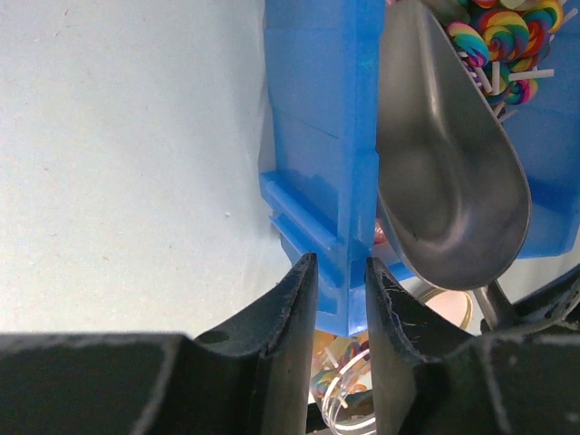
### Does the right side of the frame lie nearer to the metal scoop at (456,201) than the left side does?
yes

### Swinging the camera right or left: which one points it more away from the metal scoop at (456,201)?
left

